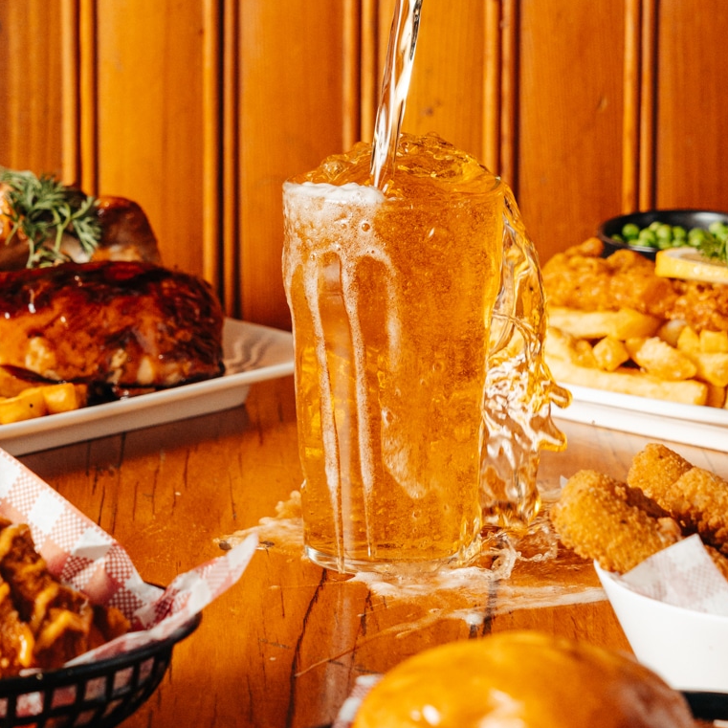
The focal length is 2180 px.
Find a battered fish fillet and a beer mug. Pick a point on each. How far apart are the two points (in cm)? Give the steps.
Battered fish fillet: at (716, 299), depth ≈ 99.4 cm
Beer mug: at (414, 359), depth ≈ 77.0 cm
Difference across the image ≈ 14.0 cm
Depth difference = 99.4 - 77.0 = 22.4 cm
Total distance = √(difference across the image² + depth difference²) = √(14.0² + 22.4²) = 26.4 cm
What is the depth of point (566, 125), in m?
1.279
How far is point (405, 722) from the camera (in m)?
0.542
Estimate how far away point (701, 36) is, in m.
1.270
